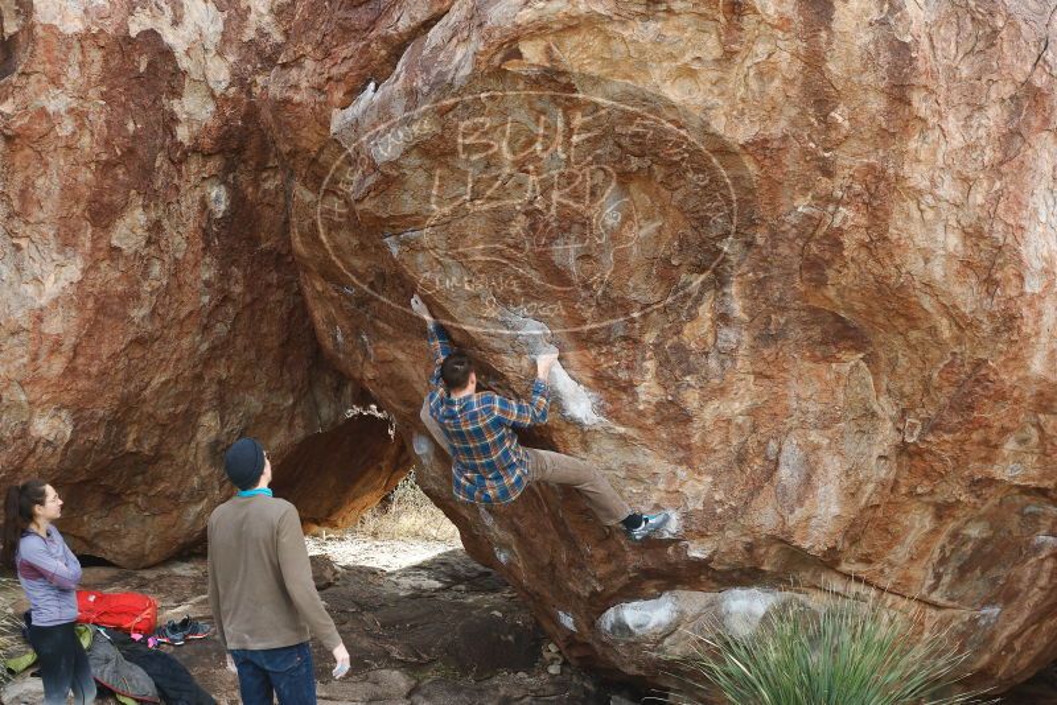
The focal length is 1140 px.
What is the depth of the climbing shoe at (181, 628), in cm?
619.9
